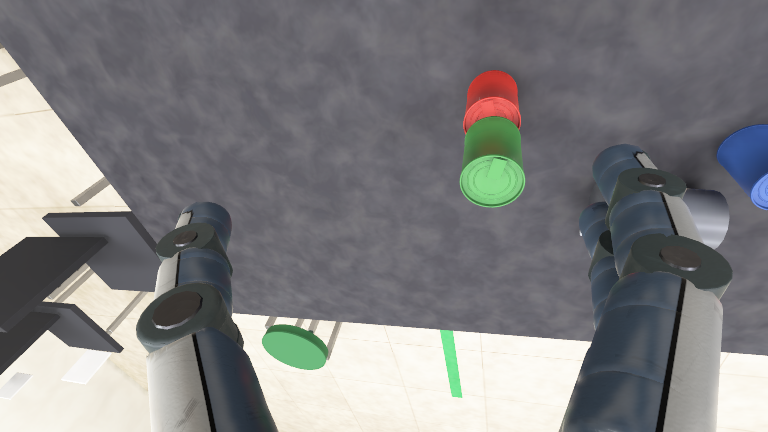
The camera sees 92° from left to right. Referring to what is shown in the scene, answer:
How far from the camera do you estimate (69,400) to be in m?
3.603

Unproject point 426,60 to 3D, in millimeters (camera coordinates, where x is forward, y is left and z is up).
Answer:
(495, -57, 208)

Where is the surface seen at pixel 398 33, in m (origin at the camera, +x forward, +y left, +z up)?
(0.482, -0.019, 0.238)

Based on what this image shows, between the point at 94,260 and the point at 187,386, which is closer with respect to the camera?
the point at 187,386

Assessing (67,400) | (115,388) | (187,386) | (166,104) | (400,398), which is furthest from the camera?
(115,388)

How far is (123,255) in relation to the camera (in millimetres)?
1562

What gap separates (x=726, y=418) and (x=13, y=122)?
4.315 m

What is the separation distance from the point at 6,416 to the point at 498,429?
412.6 centimetres

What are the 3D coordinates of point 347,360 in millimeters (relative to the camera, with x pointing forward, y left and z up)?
(2786, 275, -1088)

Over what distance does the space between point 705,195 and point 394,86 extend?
1.427 feet

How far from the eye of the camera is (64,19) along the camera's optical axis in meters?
0.577

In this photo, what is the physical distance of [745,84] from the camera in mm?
432

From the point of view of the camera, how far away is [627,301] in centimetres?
6.1

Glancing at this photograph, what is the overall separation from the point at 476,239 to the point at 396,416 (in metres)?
3.089

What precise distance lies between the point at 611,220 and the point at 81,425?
519.2cm

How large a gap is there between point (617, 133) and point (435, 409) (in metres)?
2.995

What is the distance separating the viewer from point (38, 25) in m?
0.595

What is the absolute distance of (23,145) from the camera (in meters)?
2.033

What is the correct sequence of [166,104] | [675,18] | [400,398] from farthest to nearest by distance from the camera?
[400,398]
[166,104]
[675,18]

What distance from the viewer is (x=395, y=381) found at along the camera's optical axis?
9.282ft

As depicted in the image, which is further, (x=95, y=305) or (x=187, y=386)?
(x=95, y=305)

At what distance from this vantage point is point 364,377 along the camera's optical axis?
2903 mm

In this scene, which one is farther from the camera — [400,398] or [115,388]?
[115,388]
